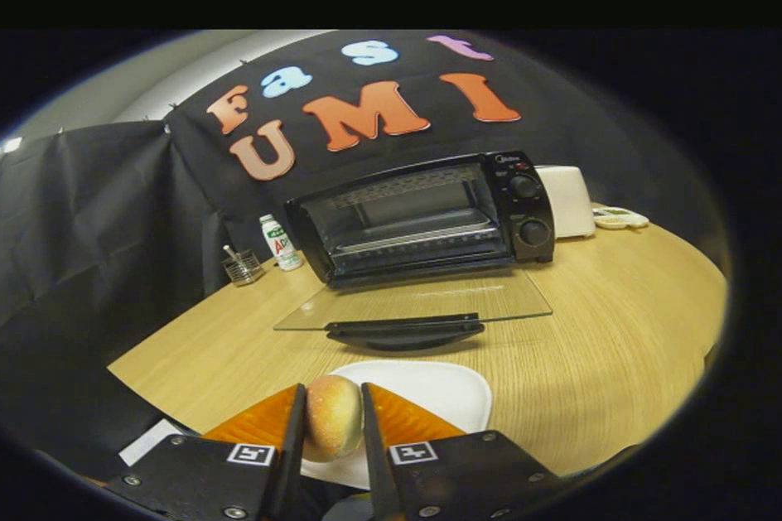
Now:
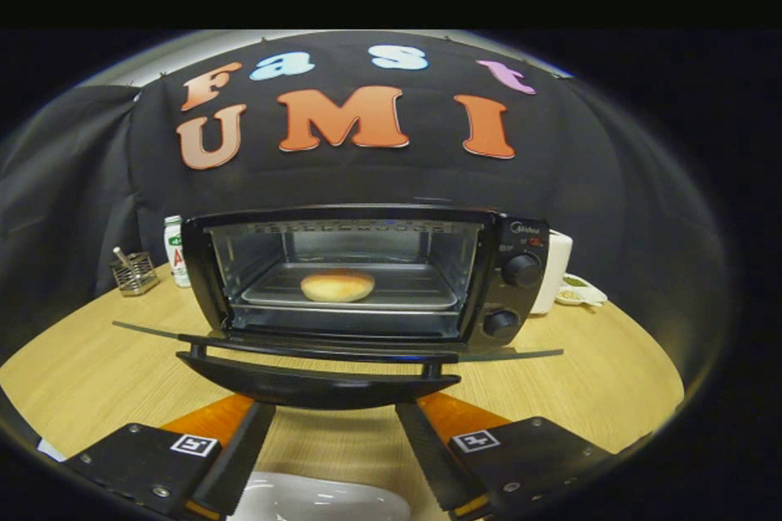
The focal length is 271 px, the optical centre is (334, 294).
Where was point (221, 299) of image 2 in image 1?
[324, 254]
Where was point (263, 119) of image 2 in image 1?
[302, 129]
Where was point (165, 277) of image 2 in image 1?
[269, 269]
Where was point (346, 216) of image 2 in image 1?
[391, 176]
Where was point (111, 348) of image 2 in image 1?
[231, 320]
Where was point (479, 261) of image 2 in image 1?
[491, 188]
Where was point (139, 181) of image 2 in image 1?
[216, 202]
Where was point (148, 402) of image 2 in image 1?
[271, 339]
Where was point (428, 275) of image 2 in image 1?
[474, 215]
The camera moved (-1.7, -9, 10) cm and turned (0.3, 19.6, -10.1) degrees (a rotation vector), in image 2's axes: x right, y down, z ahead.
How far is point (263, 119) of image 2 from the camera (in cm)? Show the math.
Same point in image 1: (302, 129)
Lens distortion: too large to triangulate
Depth by eye ~ 62.7 cm
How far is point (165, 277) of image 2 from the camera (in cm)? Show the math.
Same point in image 1: (269, 269)
Lens distortion: too large to triangulate
Depth by eye ~ 64.2 cm
